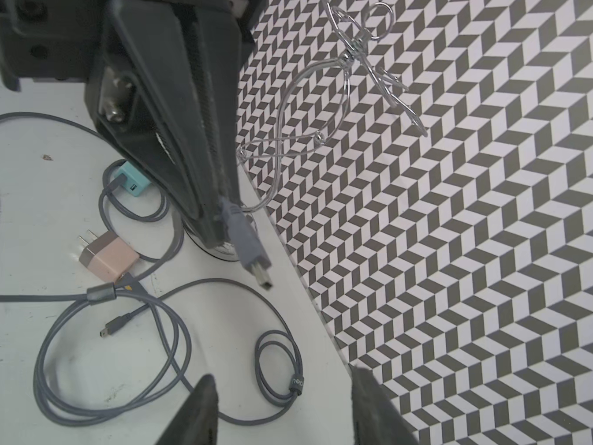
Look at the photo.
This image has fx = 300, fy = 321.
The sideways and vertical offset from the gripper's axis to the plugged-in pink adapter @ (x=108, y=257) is 18 centimeters left and 11 centimeters down.
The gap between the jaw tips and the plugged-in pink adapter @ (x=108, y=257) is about 31 centimeters.
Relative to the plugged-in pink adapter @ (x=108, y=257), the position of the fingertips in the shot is lower.
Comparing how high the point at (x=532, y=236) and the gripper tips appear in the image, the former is higher.
